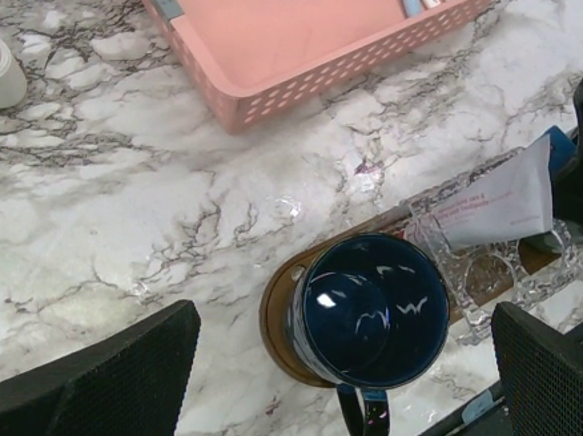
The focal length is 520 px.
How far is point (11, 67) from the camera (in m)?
0.32
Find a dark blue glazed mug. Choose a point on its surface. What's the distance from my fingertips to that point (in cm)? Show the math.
Where the fingertips would meet: pixel (344, 313), depth ~ 14.9 cm
Dark blue glazed mug: pixel (368, 314), depth ~ 36.8 cm
Forward = object depth - fingertip depth = 36.8 - 14.9 = 21.9 cm
Right of the fingertips ~ 0.7 cm
Down from the fingertips ~ 2.9 cm
Distance = sqrt(forward**2 + right**2 + down**2) = sqrt(21.9**2 + 0.7**2 + 2.9**2) = 22.1 cm
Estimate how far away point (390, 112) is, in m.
0.45
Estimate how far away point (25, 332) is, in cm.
33.1
